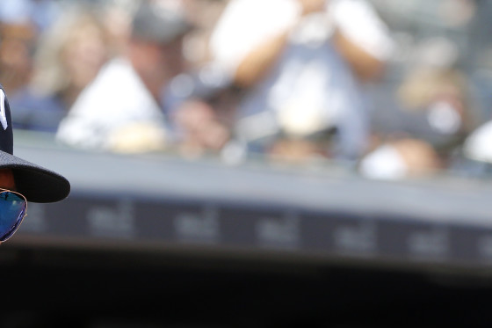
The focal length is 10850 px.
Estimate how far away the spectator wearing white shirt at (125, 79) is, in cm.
1873.7
